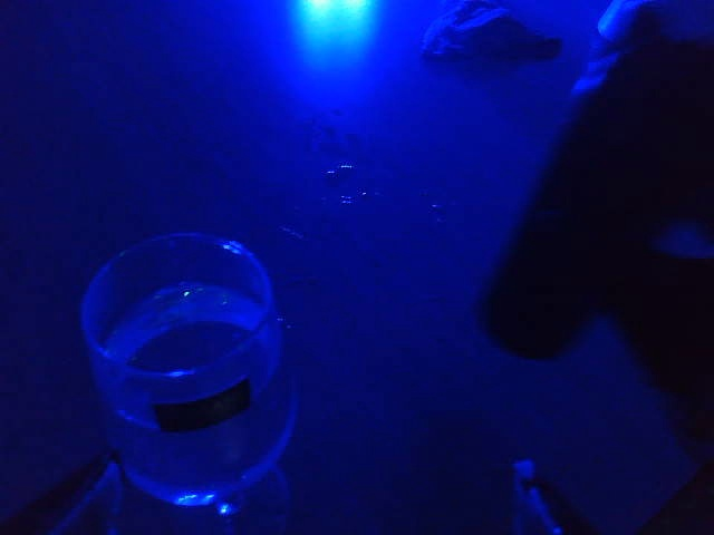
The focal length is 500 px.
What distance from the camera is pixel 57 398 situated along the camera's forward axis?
0.37m

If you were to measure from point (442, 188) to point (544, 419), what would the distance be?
0.28 m

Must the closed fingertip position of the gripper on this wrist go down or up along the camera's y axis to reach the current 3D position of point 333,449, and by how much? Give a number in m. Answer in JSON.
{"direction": "down", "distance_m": 0.092}

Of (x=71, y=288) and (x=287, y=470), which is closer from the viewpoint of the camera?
(x=287, y=470)

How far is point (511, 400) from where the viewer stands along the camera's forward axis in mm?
406

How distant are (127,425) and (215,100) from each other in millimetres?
548

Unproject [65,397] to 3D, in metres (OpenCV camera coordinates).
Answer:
(-0.217, 0.093, 0.367)

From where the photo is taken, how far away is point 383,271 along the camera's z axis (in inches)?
18.96

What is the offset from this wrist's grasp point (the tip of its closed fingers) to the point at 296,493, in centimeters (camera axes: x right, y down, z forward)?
(-3.8, 11.3, 24.7)

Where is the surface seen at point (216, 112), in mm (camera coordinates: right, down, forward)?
(-184, -193, 624)

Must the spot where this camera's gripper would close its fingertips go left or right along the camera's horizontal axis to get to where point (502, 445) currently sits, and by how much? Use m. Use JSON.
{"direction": "right", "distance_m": 0.111}

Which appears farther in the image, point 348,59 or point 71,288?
point 348,59

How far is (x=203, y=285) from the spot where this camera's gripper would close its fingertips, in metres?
0.12

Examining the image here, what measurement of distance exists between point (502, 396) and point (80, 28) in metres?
0.75

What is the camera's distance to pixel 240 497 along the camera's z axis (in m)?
0.33

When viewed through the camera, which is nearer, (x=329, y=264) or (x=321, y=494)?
(x=321, y=494)

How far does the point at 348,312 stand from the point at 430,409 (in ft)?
0.36

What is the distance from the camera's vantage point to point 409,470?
1.181ft

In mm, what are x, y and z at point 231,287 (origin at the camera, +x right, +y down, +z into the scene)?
(-52, 7, 196)

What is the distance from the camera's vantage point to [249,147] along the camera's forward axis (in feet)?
1.92

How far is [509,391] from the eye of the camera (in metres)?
0.41

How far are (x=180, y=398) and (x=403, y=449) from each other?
247 mm

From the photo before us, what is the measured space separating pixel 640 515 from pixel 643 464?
40 mm

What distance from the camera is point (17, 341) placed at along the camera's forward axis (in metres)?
0.39

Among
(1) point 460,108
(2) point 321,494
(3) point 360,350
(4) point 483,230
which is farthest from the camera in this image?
(1) point 460,108

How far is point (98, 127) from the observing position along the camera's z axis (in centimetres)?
57.6

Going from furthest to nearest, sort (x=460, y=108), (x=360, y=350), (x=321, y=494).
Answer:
1. (x=460, y=108)
2. (x=360, y=350)
3. (x=321, y=494)
